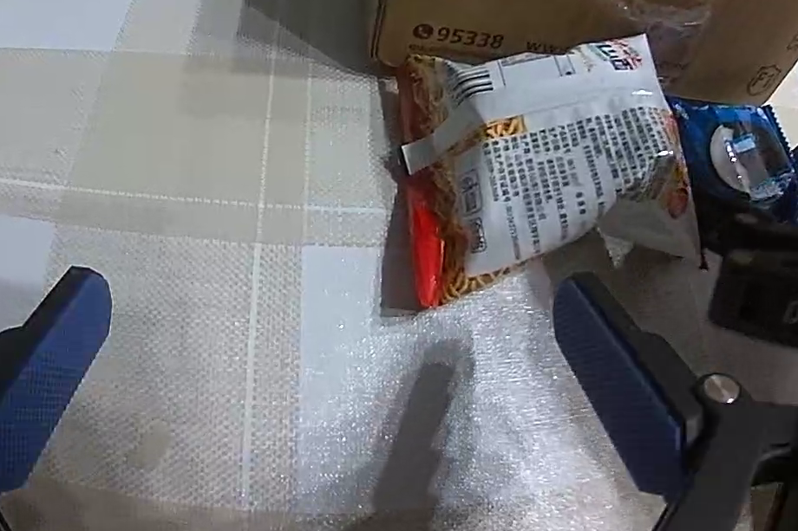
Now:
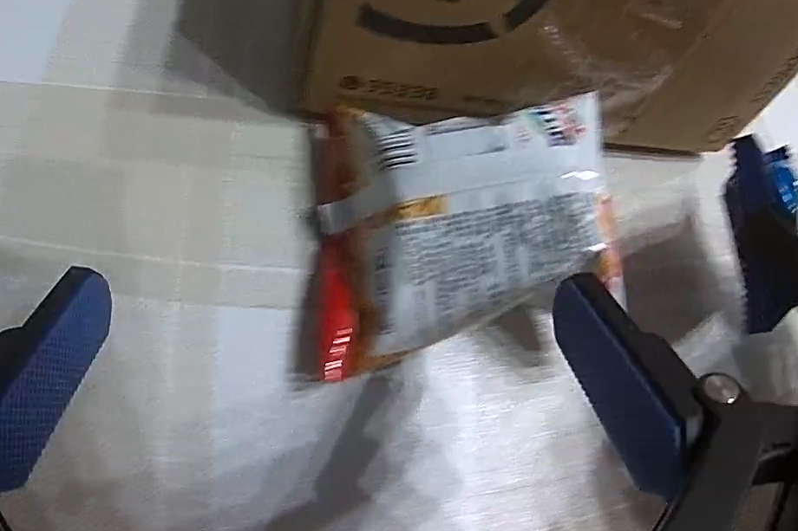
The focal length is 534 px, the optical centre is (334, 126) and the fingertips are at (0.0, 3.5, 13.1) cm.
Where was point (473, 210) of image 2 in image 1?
[551, 127]
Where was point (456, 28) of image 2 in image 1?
out of view
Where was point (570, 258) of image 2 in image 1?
[645, 164]
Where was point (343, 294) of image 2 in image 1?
[429, 227]
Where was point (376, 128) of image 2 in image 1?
[451, 65]
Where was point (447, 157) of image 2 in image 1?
[521, 83]
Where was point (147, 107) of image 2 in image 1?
[223, 68]
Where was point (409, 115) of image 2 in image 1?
[476, 64]
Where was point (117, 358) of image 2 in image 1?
[199, 300]
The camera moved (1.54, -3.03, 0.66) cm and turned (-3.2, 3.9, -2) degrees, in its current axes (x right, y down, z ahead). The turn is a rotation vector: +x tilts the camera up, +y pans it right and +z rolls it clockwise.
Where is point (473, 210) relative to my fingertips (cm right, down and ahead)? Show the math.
In image 1: (551, 127)
Lens distortion: small
With the camera's turn undone = (551, 127) rotated by (3.2, -3.9, 2) degrees = (510, 104)
Parallax in y = 104 - 210 = -106 px
Pixels from centre = 104 - 126 = -22 px
Depth = (focal length · move down - pixels from centre · move ahead) / parallax = (534 · (-3.03) - (-22) · 0.66) / (-106) = (-1618.02 - (-14.52)) / (-106) = -1603.5 / (-106) = 15.1 cm
Right of the camera ≈ 4.1 cm
Down from the camera ≈ 2.5 cm
From the fingertips = (right, down, depth) - fingertips = (4.1, 2.5, 15.1) - (0.0, 3.5, 13.1) = (4.1, -1.0, 2.0) cm
Between the fingers? no
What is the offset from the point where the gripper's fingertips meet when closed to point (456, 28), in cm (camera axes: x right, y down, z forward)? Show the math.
In image 1: out of view, so can't triangulate
Depth by eye ≈ 17.2 cm
Right of the camera ≈ 4.1 cm
Down from the camera ≈ -3.3 cm
From the fingertips = (right, down, depth) - fingertips = (4.1, -3.3, 17.2) - (0.0, 3.5, 13.1) = (4.1, -6.8, 4.1) cm
Between the fingers? no
